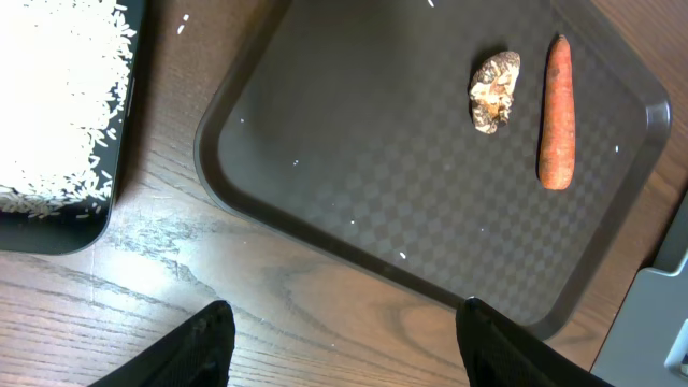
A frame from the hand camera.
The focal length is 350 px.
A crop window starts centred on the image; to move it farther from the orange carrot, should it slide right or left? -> Left.
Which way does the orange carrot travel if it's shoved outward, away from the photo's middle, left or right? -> Right.
